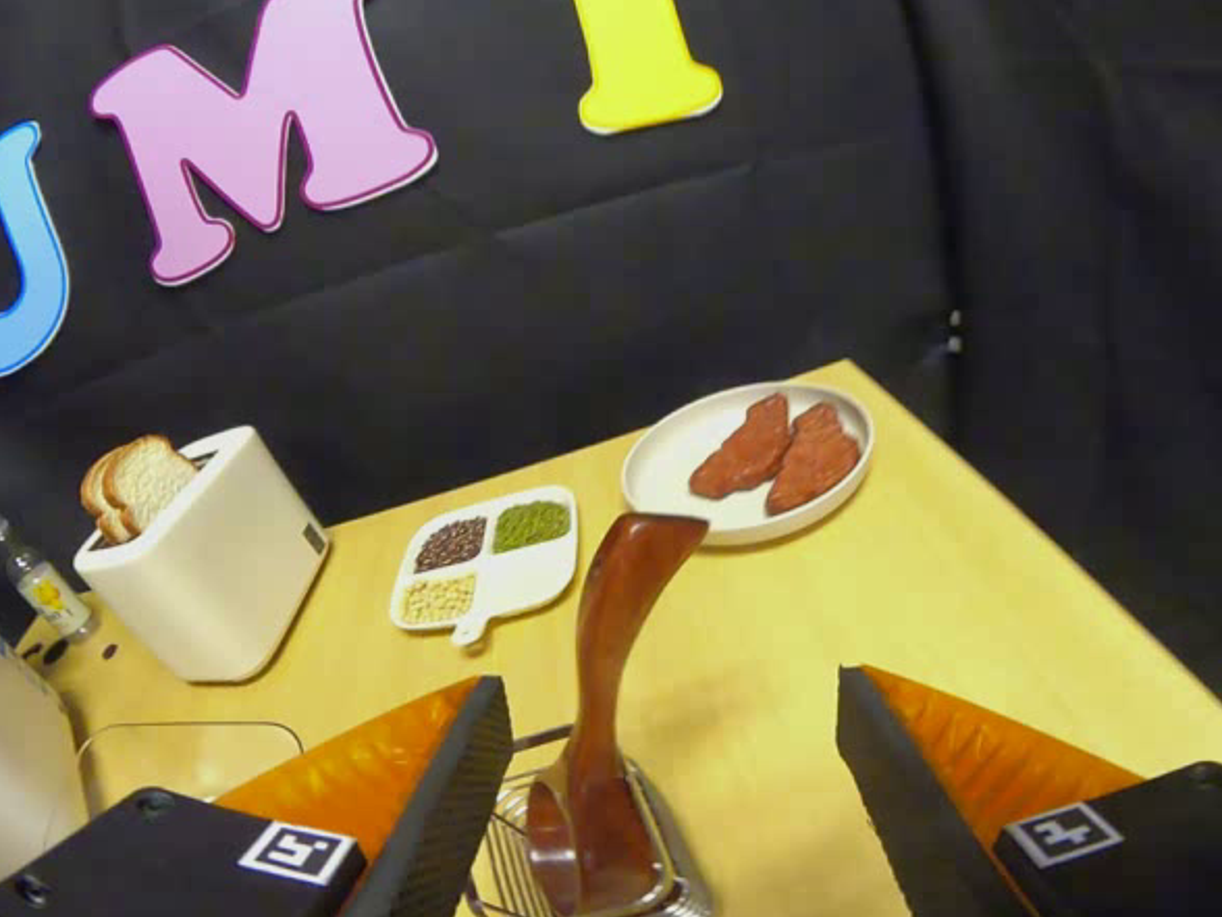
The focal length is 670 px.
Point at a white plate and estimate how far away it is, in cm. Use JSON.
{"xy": [661, 462], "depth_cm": 56.1}
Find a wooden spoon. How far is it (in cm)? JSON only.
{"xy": [568, 847], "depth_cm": 16.3}
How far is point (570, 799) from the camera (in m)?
0.185
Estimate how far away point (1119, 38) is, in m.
0.460
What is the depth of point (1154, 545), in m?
0.655
